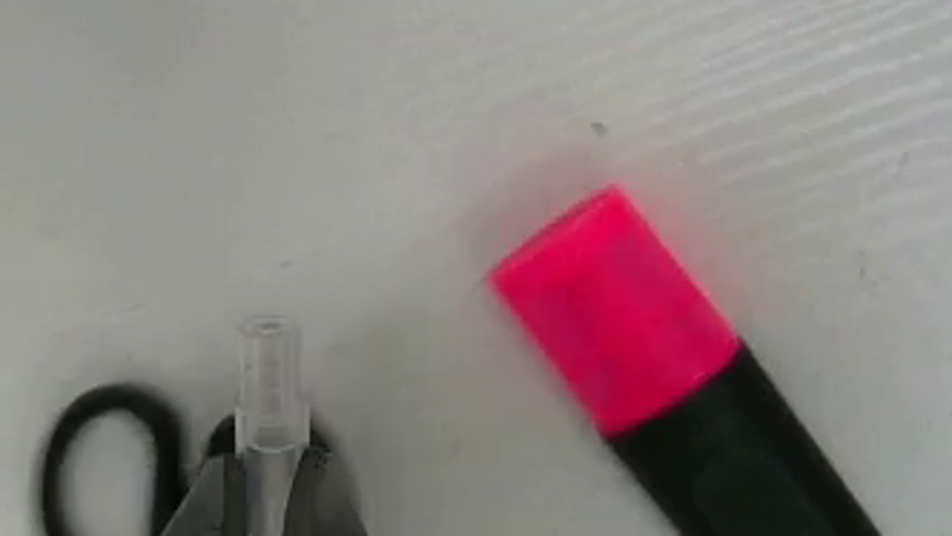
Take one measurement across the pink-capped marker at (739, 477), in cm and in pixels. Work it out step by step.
Physical span ~ 2.5 cm
Endpoints: (675, 524), (803, 432)
Span in the image = sqrt((803 - 675)**2 + (524 - 432)**2) = 158 px
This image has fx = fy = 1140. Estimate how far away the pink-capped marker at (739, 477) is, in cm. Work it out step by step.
Distance from the camera = focal length * physical span / span in the image = 1140 * 2.5 / 158 = 18.0 cm
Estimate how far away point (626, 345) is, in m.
0.177
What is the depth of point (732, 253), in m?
0.184
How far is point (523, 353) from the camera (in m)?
0.197
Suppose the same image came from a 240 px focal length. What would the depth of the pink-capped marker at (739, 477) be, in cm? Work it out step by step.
Distance from the camera = focal length * physical span / span in the image = 240 * 2.5 / 158 = 3.8 cm
